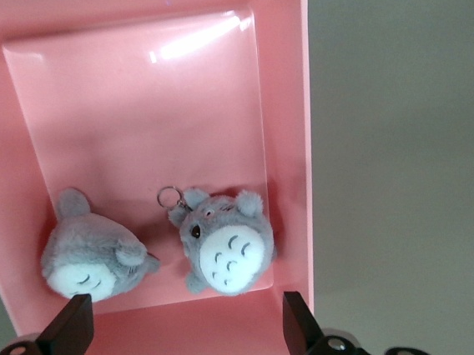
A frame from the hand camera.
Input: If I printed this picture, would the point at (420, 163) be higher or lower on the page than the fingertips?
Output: higher
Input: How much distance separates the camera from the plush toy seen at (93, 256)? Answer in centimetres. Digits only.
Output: 26.5
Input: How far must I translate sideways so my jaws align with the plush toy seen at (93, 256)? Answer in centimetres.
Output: 8.4 to the left
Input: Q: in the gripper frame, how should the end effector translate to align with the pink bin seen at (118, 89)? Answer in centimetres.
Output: 6.9 to the left, 12.6 up
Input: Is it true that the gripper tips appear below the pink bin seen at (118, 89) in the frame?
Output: yes
